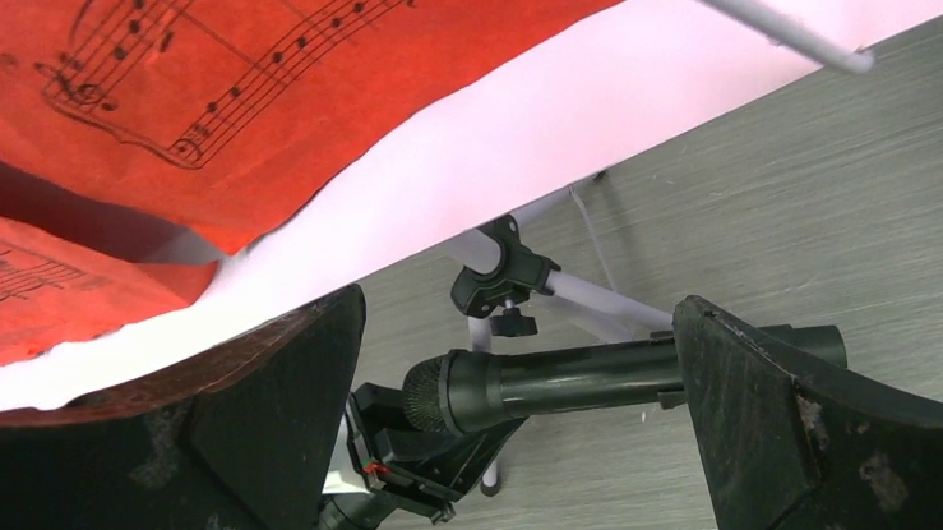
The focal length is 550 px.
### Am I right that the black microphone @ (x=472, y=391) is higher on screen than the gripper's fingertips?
no

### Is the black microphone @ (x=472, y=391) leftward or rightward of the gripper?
left

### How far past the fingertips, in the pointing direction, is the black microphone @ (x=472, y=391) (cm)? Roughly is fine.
4

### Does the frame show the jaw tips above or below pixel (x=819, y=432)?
above

